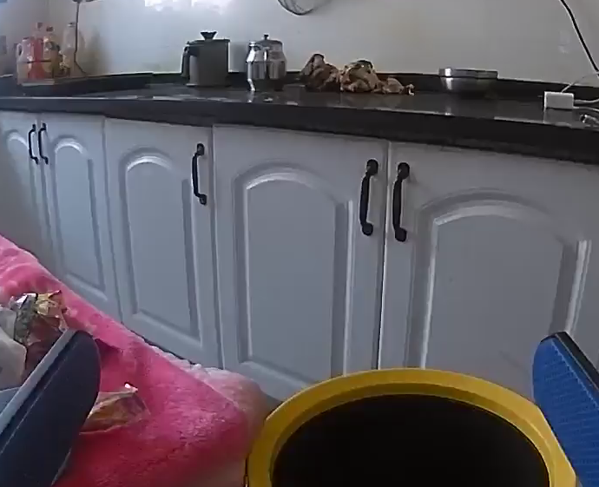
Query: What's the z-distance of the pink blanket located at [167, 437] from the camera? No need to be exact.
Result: Estimated at 36 cm.
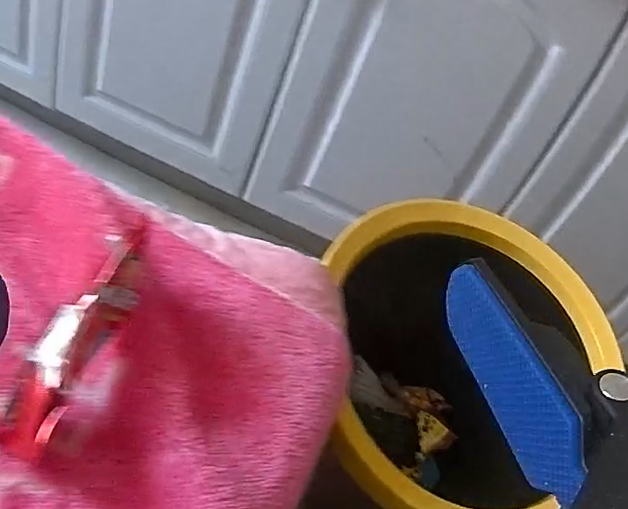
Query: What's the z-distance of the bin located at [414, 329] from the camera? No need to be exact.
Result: Estimated at 52 cm.
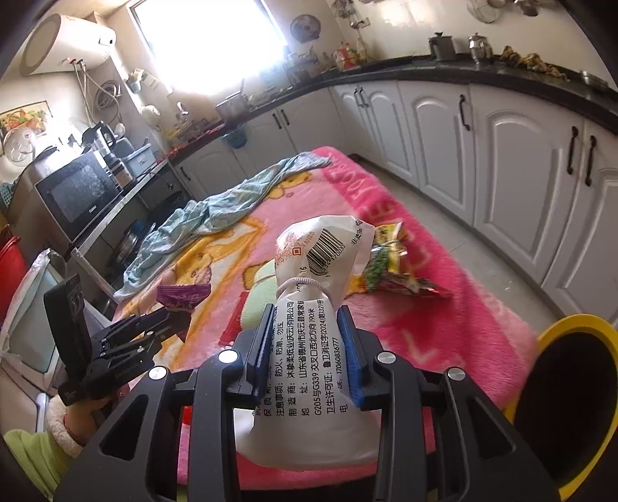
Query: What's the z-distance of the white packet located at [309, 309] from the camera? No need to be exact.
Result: Estimated at 11 cm.
